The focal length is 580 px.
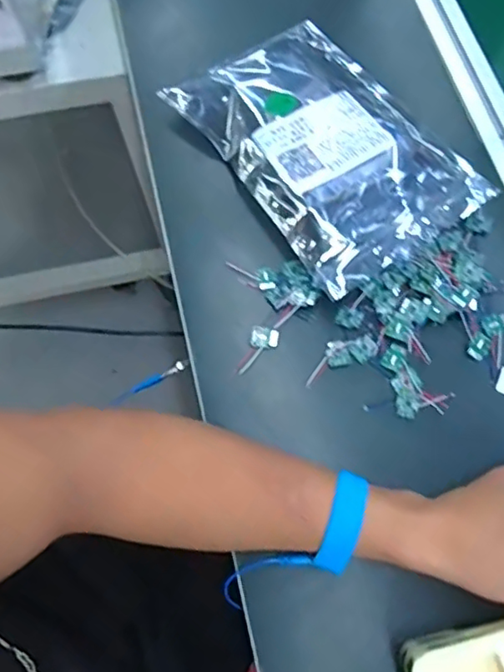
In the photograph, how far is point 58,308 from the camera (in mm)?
1204

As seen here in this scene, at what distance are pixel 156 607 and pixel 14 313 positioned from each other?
85.1 cm

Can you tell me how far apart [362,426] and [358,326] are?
0.255 feet

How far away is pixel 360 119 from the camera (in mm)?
474

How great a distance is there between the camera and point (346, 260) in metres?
0.44

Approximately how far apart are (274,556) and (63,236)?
4.516ft

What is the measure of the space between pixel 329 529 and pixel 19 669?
17.9 cm

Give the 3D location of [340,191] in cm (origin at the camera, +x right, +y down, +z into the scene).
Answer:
(7.3, -11.8, 46.1)

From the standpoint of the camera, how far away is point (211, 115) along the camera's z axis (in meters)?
0.50

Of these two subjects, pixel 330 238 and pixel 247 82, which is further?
pixel 247 82

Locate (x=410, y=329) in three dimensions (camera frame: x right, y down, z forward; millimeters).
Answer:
(125, -5, 448)

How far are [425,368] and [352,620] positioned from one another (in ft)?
0.60

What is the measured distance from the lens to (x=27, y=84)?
648 mm

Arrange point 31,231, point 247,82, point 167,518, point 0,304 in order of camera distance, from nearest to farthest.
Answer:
point 167,518 < point 247,82 < point 0,304 < point 31,231

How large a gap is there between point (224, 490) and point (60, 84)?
1.722ft

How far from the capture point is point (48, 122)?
1342mm

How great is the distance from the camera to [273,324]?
1.484 feet

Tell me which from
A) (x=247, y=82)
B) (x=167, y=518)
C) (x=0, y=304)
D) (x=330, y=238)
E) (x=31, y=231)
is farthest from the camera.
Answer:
(x=31, y=231)

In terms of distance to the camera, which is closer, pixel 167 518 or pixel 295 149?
pixel 167 518

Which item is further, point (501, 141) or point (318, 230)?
point (501, 141)

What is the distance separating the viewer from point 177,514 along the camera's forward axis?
13.88 inches

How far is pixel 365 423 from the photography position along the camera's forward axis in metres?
0.43

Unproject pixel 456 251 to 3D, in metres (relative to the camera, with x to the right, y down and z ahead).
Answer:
(0.168, -0.070, 0.464)
